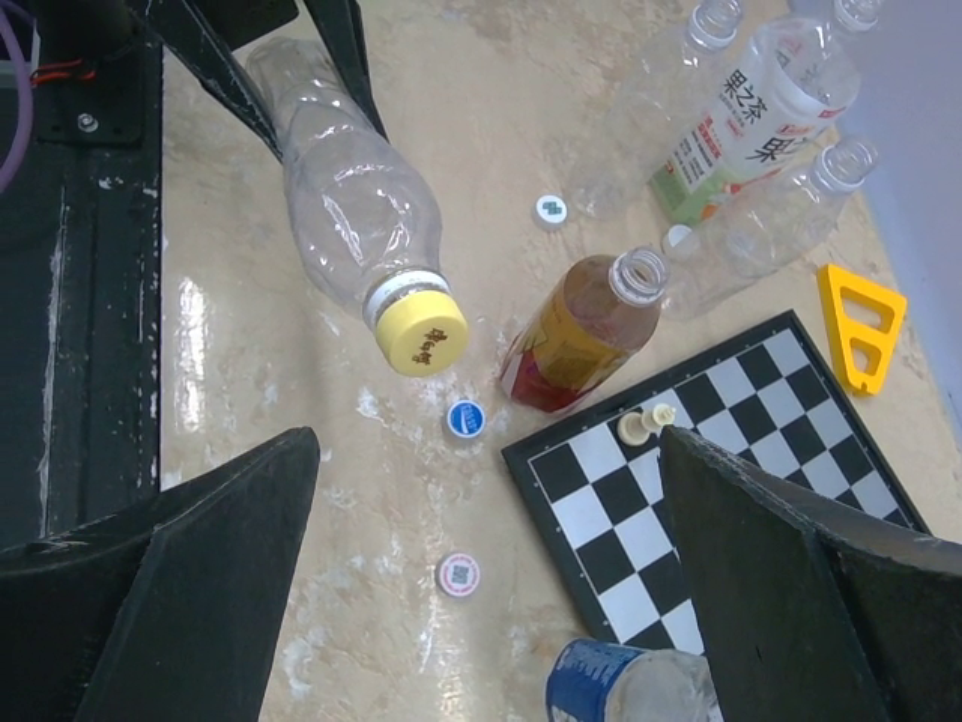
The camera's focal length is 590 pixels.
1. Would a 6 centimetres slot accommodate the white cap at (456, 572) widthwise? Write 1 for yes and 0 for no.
1
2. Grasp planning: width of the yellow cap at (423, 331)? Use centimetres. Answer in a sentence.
I'd say 2.8 centimetres.
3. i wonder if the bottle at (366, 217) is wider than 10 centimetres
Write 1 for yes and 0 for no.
0
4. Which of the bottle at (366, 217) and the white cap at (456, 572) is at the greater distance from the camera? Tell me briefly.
Probably the white cap.
